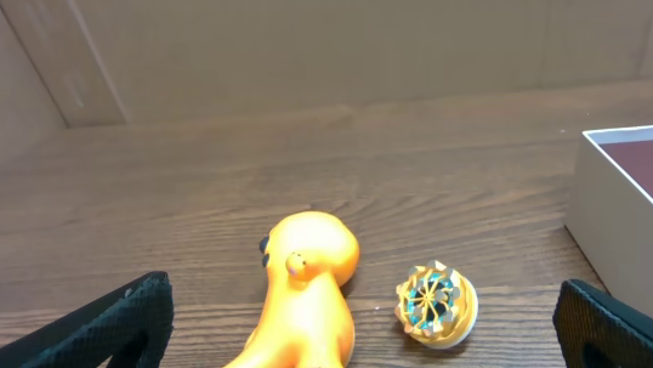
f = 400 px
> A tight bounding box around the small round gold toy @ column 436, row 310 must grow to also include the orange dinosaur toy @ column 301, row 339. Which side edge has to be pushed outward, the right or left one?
Left.
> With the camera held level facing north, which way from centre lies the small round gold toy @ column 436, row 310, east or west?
East.
